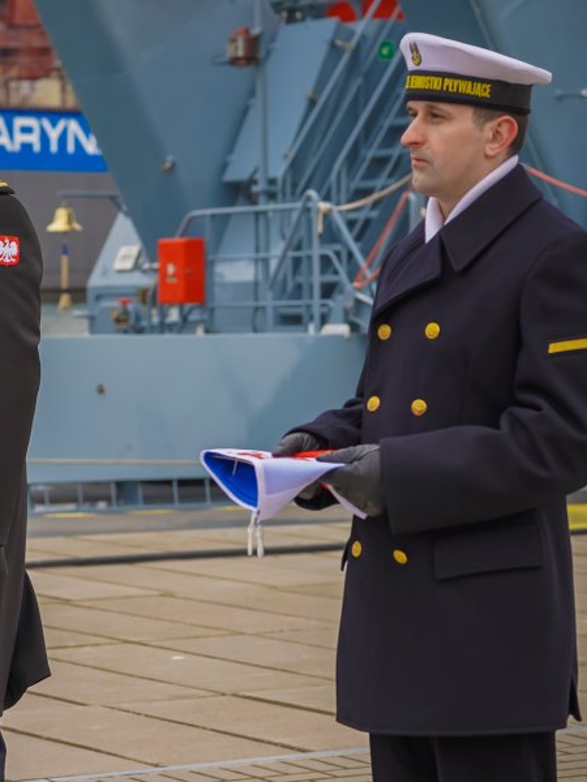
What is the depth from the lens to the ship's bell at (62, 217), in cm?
1892.2
